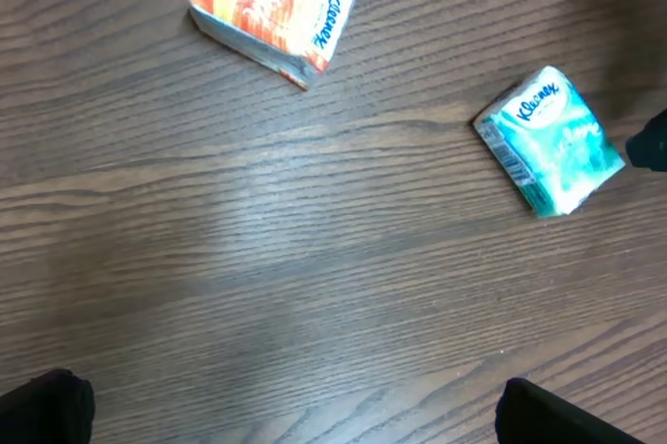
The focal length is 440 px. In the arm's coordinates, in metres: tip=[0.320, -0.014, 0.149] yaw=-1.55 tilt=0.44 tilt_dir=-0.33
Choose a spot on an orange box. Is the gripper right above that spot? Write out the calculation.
Orange box: at (283, 32)
Going straight down, the gripper lands at: (245, 288)
Error right in the image ~ 0.017 m
Error up in the image ~ 0.133 m
Image right, in the arm's axes = (cos(yaw), sin(yaw)) = (cos(-1.55), sin(-1.55)) = (0.021, -1.000)
Image up, in the arm's axes = (-sin(yaw), cos(yaw)) = (1.000, 0.021)
Move = error right * image right + error up * image up = 0.017 * (0.021, -1.000) + 0.133 * (1.000, 0.021) = (0.133, -0.014) m
New position = tip + move = (0.320, -0.014) + (0.133, -0.014) = (0.453, -0.028) m
Distance to move = sqrt(0.133**2 + (-0.014)**2) = 0.134 m
Lined up (within 0.02 m)? 0.134 >= 0.02, so no
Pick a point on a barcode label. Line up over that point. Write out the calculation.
Barcode label: at (510, 160)
Going straight down, the gripper lands at: (245, 288)
Error right in the image ~ 0.155 m
Error up in the image ~ 0.076 m
Image right, in the arm's axes = (cos(yaw), sin(yaw)) = (cos(-1.55), sin(-1.55)) = (0.021, -1.000)
Image up, in the arm's axes = (-sin(yaw), cos(yaw)) = (1.000, 0.021)
Move = error right * image right + error up * image up = 0.155 * (0.021, -1.000) + 0.076 * (1.000, 0.021) = (0.079, -0.153) m
New position = tip + move = (0.320, -0.014) + (0.079, -0.153) = (0.399, -0.167) m
Distance to move = sqrt(0.079**2 + (-0.153)**2) = 0.172 m
Lined up before the move (within 0.02 m)? 0.172 >= 0.02, so no
